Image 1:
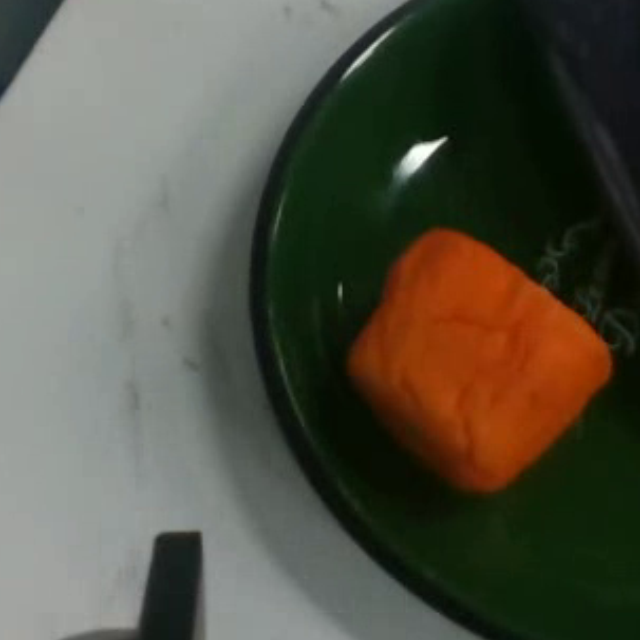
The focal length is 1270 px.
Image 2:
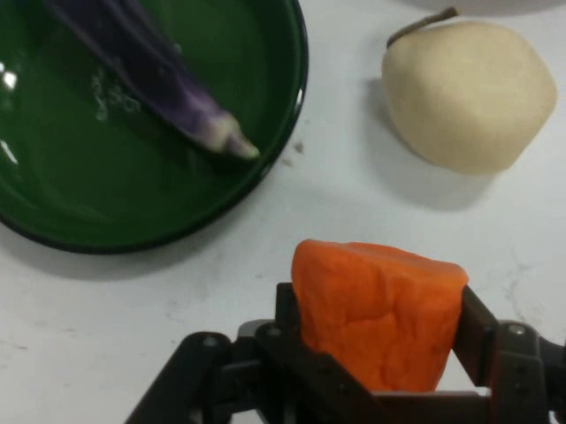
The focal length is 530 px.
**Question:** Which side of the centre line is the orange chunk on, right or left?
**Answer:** Right

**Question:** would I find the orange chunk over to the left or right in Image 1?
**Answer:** Right

